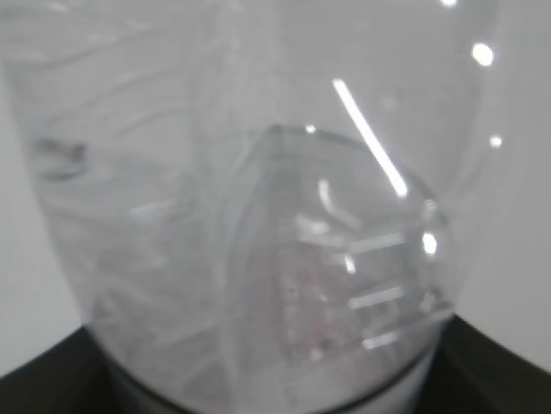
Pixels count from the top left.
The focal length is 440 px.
[request] Where along the depth axis is point (21,329), counting from the camera? Roughly is fine. Answer in a sentence.
[reply] The range from the camera to point (21,329) is 208 millimetres.
[request] From the camera's point of view, how much farther is point (539,335) than point (11,279)? Roughly is fine. Answer in a sentence.
[reply] Along the optical axis, point (539,335) is offset behind point (11,279) by 75 millimetres.
[request] Quick check: how far is point (44,277) from point (21,329)? Roughly is fine. Answer in a sentence.
[reply] The real-world distance between point (44,277) and point (21,329) is approximately 35 millimetres.
[request] which is deeper point (20,227) or point (486,316)
Answer in a sentence.
[reply] Of point (20,227) and point (486,316), the one farther from the camera is point (20,227).
[request] How much distance separates the camera from point (44,277)? Roughly is fine. Answer in a sentence.
[reply] The range from the camera to point (44,277) is 194 millimetres.
[request] What's the distance to point (533,283) from the camera position? Roughly is fine. Answer in a sentence.
[reply] The distance between the camera and point (533,283) comes out to 282 millimetres.
